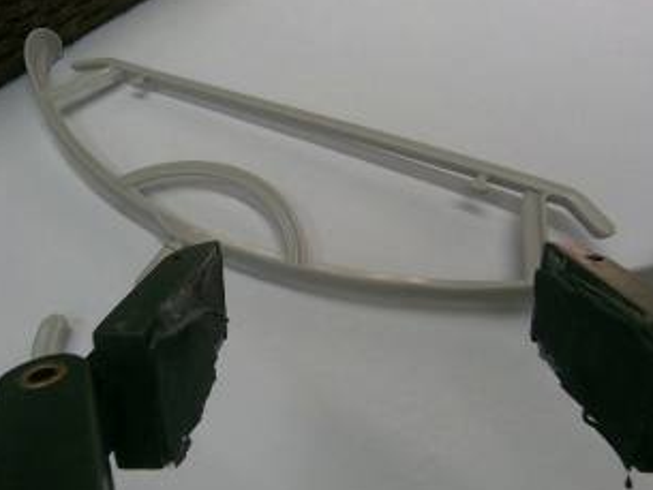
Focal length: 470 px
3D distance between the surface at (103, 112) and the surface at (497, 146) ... 24.6 centimeters
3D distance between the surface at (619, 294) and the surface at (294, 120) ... 23.2 centimeters
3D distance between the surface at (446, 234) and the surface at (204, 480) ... 14.7 centimeters
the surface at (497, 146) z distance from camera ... 25.2 centimeters
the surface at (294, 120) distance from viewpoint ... 28.0 centimeters
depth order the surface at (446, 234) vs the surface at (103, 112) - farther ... the surface at (103, 112)
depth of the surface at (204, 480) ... 17.2 centimeters
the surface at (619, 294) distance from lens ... 7.4 centimeters
